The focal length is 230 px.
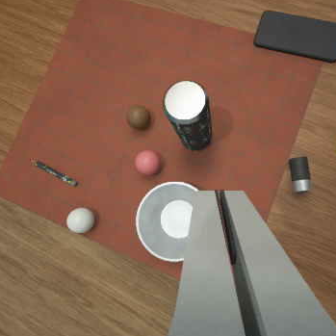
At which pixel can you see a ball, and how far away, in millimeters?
(147, 163), 352 millimeters

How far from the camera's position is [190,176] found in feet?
1.225

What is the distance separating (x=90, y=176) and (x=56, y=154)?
0.260ft

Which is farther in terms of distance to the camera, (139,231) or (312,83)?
(312,83)

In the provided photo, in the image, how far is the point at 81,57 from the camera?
458mm

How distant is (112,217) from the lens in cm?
39.2

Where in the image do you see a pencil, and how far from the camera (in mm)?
(55, 173), 418 mm

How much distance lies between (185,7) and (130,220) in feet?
1.308

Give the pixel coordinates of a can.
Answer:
[189,114]

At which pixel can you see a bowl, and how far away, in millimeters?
(166, 220), 366 millimeters

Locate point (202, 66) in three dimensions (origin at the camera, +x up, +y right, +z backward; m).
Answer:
(0.177, 0.061, -0.400)

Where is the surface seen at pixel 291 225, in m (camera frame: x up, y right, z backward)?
(-0.087, 0.187, -0.327)

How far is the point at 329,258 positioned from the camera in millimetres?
308

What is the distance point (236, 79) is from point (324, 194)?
0.234 metres

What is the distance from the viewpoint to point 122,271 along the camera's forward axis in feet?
3.496

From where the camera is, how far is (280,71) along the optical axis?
368 mm

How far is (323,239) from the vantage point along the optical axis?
314mm

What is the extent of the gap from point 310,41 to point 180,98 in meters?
0.276

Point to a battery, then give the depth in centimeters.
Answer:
(301, 174), 31.2 centimeters

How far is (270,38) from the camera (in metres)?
0.373
